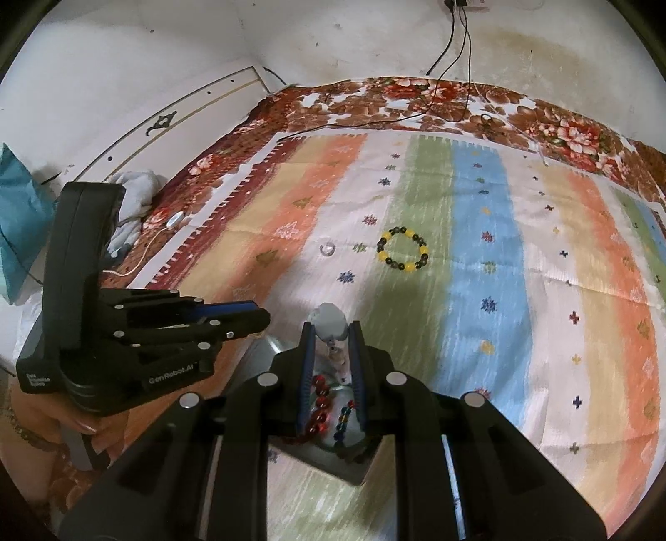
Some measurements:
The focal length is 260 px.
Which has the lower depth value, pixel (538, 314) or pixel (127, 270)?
Pixel (538, 314)

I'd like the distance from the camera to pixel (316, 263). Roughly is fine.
37 centimetres

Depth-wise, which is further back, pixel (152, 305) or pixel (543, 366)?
Pixel (543, 366)

